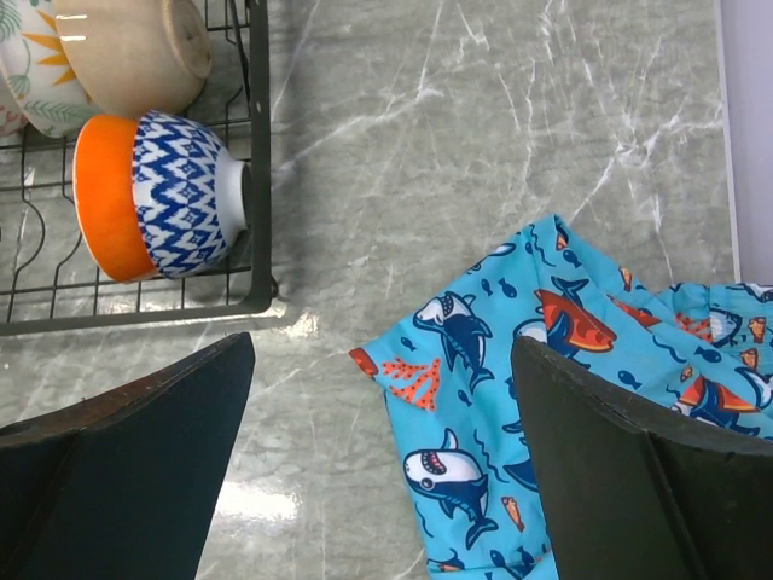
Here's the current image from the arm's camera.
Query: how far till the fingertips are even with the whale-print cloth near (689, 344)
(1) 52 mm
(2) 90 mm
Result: 2
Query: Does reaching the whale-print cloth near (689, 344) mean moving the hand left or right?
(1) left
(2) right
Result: 2
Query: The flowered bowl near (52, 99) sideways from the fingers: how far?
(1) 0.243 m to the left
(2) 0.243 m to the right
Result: 1
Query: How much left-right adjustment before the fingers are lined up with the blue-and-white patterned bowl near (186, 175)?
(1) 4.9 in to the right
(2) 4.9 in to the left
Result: 2
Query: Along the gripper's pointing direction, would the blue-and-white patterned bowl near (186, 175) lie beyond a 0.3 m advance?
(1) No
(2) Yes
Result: 1
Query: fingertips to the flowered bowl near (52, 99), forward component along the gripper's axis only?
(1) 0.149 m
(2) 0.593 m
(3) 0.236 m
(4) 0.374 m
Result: 3
